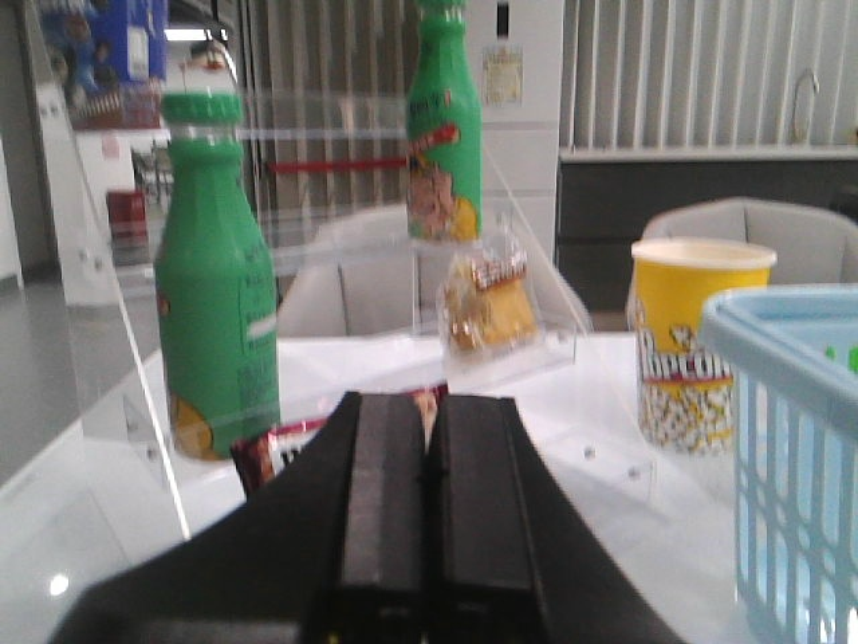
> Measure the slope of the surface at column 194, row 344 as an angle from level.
90°
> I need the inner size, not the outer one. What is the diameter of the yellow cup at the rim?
10 cm
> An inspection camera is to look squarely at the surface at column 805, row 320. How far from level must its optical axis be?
14°
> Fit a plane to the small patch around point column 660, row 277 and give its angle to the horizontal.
81°
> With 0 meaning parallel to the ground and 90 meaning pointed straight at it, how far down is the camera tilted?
16°
